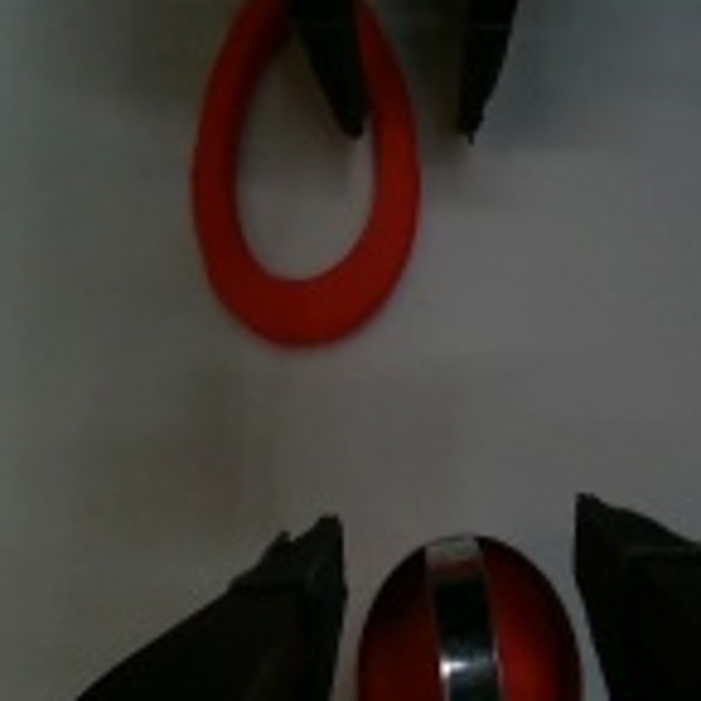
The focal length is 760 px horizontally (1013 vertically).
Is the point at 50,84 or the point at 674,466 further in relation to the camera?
the point at 50,84

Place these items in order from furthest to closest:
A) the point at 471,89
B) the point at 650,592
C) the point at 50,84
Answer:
1. the point at 50,84
2. the point at 471,89
3. the point at 650,592

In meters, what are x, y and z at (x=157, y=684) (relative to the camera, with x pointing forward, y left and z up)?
(0.087, 0.022, -0.029)

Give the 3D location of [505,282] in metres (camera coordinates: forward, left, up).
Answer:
(0.212, -0.044, 0.014)

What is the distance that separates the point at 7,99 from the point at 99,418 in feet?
0.26

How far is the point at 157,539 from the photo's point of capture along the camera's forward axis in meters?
0.21

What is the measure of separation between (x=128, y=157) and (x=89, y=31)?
33mm

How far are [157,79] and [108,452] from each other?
0.276 ft

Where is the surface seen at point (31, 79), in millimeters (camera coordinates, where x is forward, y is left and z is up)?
(242, 95, 60)

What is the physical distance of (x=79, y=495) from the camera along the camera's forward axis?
217 mm

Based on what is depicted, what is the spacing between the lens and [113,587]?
0.693 feet

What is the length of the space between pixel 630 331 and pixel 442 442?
57mm

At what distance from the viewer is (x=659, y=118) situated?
0.21 meters

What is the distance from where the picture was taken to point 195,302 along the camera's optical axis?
22.3 centimetres

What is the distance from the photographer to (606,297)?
20.8 centimetres

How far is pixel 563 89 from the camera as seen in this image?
0.723ft

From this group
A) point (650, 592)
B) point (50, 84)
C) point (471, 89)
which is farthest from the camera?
point (50, 84)

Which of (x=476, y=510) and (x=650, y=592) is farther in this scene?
(x=476, y=510)

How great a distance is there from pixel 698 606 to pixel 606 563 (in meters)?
0.03

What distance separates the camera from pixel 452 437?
20.7 centimetres

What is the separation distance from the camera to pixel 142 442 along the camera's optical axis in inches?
8.56

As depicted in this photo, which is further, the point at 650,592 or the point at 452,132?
the point at 452,132

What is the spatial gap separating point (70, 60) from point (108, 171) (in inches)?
1.17
